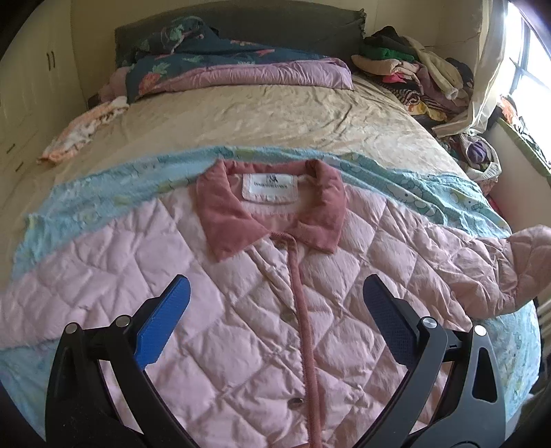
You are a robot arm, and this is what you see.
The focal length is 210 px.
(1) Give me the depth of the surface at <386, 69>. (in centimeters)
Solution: Looks like 100.5cm.
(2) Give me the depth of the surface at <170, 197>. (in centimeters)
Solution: Looks like 30.9cm.
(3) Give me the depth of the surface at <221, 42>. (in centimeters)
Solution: Looks like 88.1cm.
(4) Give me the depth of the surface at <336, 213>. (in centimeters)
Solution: Looks like 29.3cm.
